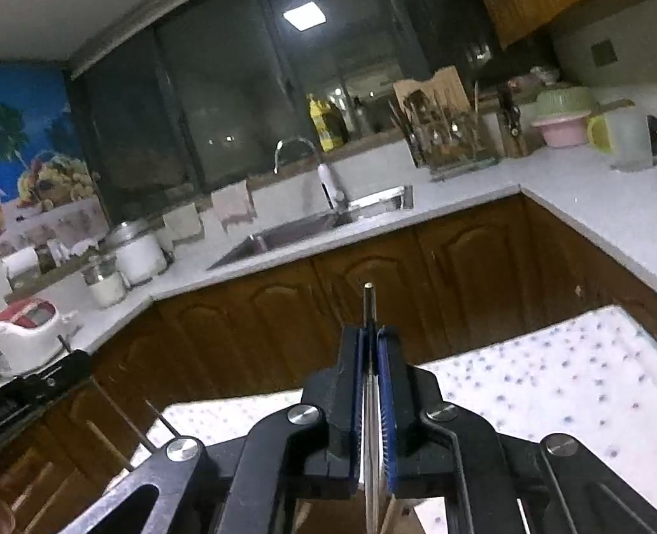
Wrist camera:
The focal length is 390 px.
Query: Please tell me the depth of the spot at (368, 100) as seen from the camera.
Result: 167 cm
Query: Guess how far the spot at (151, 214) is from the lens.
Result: 209 cm
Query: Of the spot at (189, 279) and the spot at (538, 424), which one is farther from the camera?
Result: the spot at (189, 279)
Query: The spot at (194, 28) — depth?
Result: 178 cm
